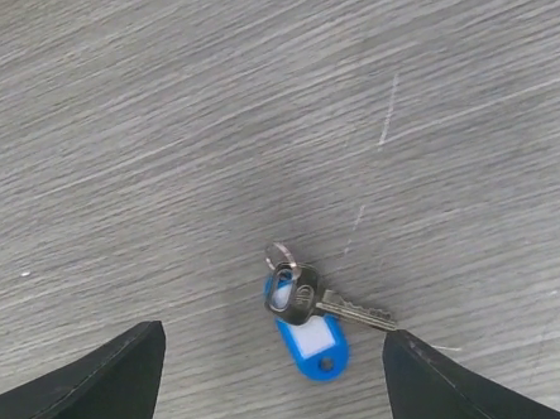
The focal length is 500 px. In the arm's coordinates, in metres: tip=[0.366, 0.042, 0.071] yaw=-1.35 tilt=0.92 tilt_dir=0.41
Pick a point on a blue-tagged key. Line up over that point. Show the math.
Blue-tagged key: at (316, 342)
Spot straight below the gripper: (303, 329)
Offset right in the picture ≈ 0.006 m
Offset up in the picture ≈ -0.005 m
Picture right, in the arm's axes = (cos(yaw), sin(yaw)) = (cos(-1.35), sin(-1.35)) = (0.219, -0.976)
Picture up, in the arm's axes = (-sin(yaw), cos(yaw)) = (0.976, 0.219)
Move = offset right · picture right + offset up · picture up = 0.006 · (0.219, -0.976) + (-0.005) · (0.976, 0.219) = (-0.004, -0.007) m
Target = tip + move = (0.366, 0.042) + (-0.004, -0.007) = (0.362, 0.035) m
Length of the move = √((-0.004)² + (-0.007)²) = 0.008 m
Lined up before the move (within 0.02 m)? 0.008 < 0.02, so yes
